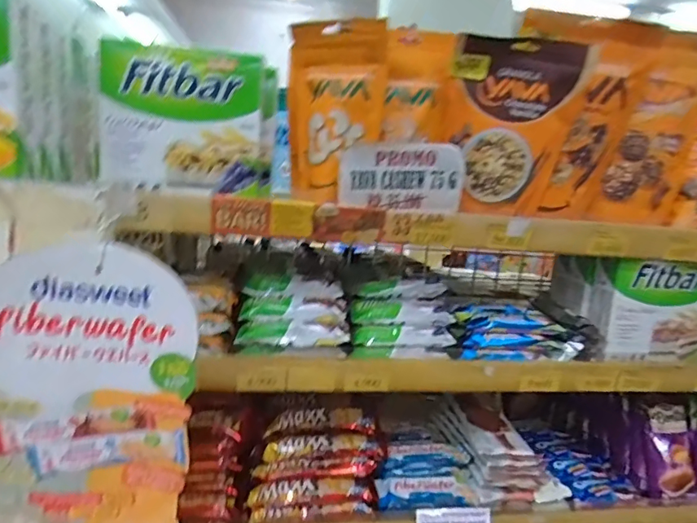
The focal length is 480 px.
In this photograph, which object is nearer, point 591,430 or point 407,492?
point 407,492

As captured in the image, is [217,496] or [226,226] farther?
[217,496]

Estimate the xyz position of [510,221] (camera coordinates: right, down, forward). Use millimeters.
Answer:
(180, -45, 535)

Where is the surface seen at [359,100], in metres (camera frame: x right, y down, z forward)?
(0.011, -0.164, 0.494)

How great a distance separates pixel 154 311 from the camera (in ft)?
1.234

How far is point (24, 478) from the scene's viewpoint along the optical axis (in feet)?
1.269

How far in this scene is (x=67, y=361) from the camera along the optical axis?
374 mm

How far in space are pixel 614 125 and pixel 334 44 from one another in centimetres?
31.7

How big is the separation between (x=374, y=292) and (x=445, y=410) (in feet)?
0.933

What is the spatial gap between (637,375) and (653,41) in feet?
1.297

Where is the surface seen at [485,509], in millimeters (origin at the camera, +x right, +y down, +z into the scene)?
(171, 309, 602)

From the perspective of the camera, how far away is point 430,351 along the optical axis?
563 mm

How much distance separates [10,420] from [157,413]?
0.110 metres

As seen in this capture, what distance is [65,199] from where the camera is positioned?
355mm

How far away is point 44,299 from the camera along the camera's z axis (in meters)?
0.363

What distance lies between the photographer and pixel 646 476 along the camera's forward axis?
697mm

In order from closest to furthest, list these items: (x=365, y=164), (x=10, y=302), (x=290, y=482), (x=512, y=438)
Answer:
(x=10, y=302), (x=365, y=164), (x=290, y=482), (x=512, y=438)

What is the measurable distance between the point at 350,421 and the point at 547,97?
1.552 feet

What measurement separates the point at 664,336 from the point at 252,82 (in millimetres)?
588

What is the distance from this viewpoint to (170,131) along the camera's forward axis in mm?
474

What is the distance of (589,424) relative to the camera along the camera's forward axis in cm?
81.9

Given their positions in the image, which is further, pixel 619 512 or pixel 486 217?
pixel 619 512

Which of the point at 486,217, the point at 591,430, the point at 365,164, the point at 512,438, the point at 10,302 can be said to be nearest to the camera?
the point at 10,302
